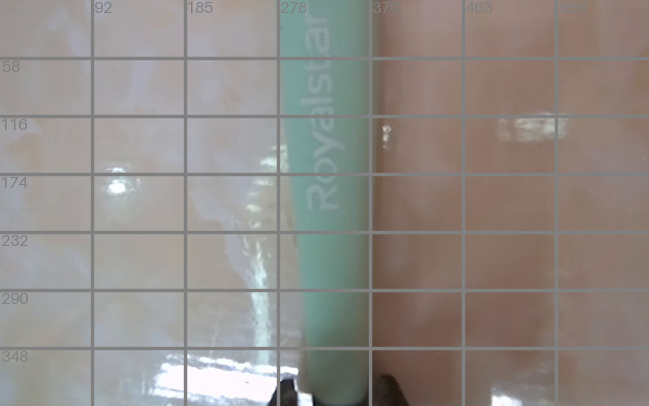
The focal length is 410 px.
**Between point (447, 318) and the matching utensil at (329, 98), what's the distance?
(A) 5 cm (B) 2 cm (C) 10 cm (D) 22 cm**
A

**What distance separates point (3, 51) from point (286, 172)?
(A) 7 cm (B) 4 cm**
A

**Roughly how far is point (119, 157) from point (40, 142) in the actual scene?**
2 cm

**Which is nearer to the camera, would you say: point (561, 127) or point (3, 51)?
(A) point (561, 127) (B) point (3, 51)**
A

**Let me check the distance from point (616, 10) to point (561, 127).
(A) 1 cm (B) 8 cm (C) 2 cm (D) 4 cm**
C

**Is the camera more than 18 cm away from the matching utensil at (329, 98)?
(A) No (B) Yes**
A

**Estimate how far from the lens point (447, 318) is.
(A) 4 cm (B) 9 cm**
B

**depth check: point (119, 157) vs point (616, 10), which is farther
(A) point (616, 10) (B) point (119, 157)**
B

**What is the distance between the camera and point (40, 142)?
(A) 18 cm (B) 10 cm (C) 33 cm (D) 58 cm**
B

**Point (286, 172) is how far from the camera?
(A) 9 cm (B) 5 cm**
A

